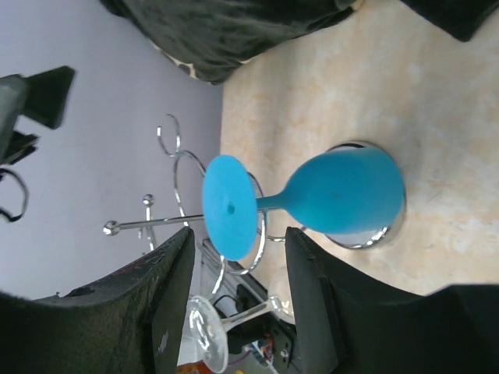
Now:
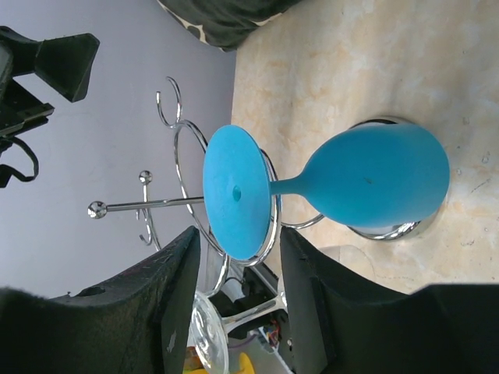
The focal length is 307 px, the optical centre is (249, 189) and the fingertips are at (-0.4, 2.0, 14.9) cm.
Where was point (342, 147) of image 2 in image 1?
[317, 167]
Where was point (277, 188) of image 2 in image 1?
[263, 204]
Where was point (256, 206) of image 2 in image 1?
[247, 217]
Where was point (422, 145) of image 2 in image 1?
[379, 165]
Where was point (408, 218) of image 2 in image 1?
[373, 225]
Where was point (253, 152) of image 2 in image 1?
[242, 174]
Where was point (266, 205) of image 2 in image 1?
[254, 215]
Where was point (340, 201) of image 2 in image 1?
[315, 212]
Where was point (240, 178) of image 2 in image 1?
[234, 195]
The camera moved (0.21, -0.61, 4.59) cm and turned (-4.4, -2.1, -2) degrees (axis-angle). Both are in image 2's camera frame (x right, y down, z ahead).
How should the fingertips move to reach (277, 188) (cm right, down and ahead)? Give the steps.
Same point in image 1: (263, 204)
Lens distortion: small
With the camera's turn undone = (263, 204) rotated by (4.4, 2.1, 2) degrees = (274, 181)
Parallax in y = 181 - 188 = -7 px, too small to triangulate
Depth ≈ 18.6 cm
Right of the camera = (x - centre x) * depth / focal length = (277 - 249) * 18.6 / 307 = 1.7 cm
Down from the camera = (y - centre y) * depth / focal length = (188 - 189) * 18.6 / 307 = -0.1 cm
From the fingertips = (right, down, depth) - fingertips = (1.7, -0.1, 18.6) - (-0.4, 2.0, 14.9) = (2.1, -2.1, 3.7) cm
Between the fingers? no
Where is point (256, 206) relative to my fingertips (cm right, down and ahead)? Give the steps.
Same point in image 1: (247, 217)
Lens distortion: small
With the camera's turn undone = (247, 217) rotated by (4.4, 2.1, 2) degrees = (258, 193)
Parallax in y = 193 - 206 = -13 px
Pixels from centre = 193 - 189 = 4 px
Depth = (focal length * move down - pixels from centre * move ahead) / parallax = (307 * (-0.61) - 4 * 4.59) / (-13) = (-187.27 - 18.36) / (-13) = -205.63 / (-13) = 15.8 cm
Right of the camera = (x - centre x) * depth / focal length = (256 - 249) * 15.8 / 307 = 0.4 cm
Down from the camera = (y - centre y) * depth / focal length = (206 - 189) * 15.8 / 307 = 0.9 cm
From the fingertips = (right, down, depth) - fingertips = (0.4, 0.9, 15.8) - (-0.4, 2.0, 14.9) = (0.8, -1.1, 0.9) cm
Between the fingers? maybe
